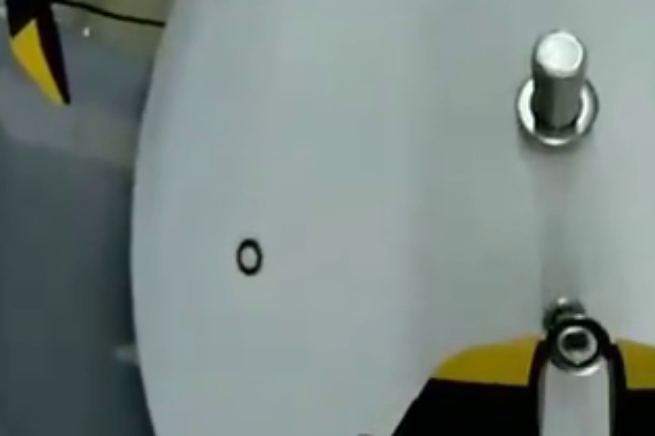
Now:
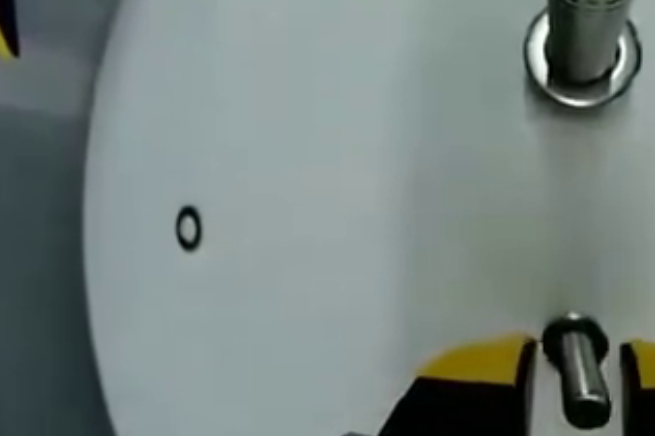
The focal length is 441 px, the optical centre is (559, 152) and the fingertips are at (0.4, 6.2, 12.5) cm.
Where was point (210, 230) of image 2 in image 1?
[268, 259]
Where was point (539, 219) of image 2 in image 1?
[532, 237]
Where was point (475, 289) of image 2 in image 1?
[479, 299]
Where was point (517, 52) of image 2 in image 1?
[509, 106]
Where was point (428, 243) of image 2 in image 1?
[444, 262]
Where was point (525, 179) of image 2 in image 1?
[519, 206]
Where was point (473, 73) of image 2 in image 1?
[476, 124]
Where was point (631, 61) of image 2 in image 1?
[591, 108]
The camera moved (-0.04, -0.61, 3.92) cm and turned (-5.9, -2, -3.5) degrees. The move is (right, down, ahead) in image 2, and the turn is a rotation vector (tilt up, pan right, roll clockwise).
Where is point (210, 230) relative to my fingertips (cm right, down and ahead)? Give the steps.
Same point in image 1: (268, 259)
Lens distortion: too large to triangulate
Depth by eye ≈ 13.4 cm
Right of the camera ≈ -14.0 cm
Down from the camera ≈ 3.1 cm
From the fingertips = (right, down, depth) - fingertips = (-14.0, 3.1, 13.4) - (0.4, 6.2, 12.5) = (-14.4, -3.1, 0.9) cm
Is that point where the fingertips would close? no
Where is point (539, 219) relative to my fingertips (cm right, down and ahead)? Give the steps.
Same point in image 1: (532, 237)
Lens distortion: small
With the camera's turn undone = (532, 237) rotated by (5.9, 2, 3.5) degrees = (544, 189)
Disparity in y = 189 - 219 = -30 px
Pixels from centre = 189 - 152 = 37 px
Depth = (focal length · move down - pixels from centre · move ahead) / disparity = (441 · (-0.61) - 37 · 3.92) / (-30) = (-269.01 - 145.04) / (-30) = -414.05 / (-30) = 13.8 cm
Right of the camera = (x - centre x) · depth / focal length = (539 - 559) · 13.8 / 441 = -0.6 cm
Down from the camera = (y - centre y) · depth / focal length = (219 - 152) · 13.8 / 441 = 2.1 cm
From the fingertips = (right, down, depth) - fingertips = (-0.6, 2.1, 13.8) - (0.4, 6.2, 12.5) = (-1.0, -4.1, 1.3) cm
Is that point where the fingertips would close? no
